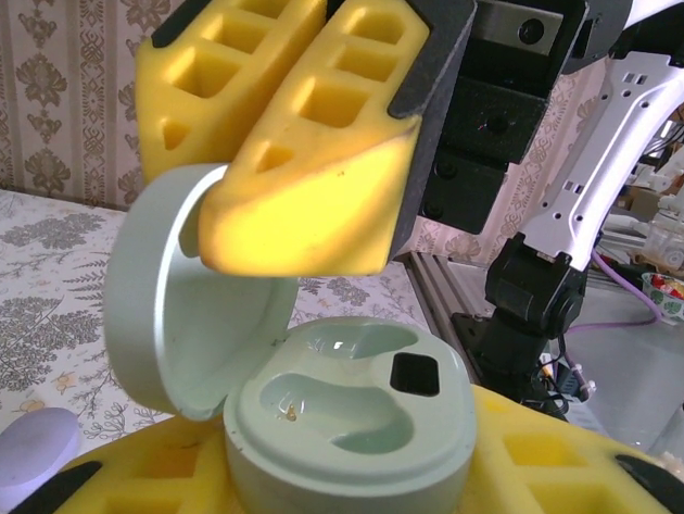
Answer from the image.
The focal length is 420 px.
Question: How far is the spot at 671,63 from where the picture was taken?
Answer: Approx. 35.0 cm.

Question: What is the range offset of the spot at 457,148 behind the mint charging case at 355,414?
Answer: Approx. 5.8 cm.

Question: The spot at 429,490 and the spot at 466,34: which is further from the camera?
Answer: The spot at 466,34.

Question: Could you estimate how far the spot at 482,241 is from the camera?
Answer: Approx. 75.8 cm.

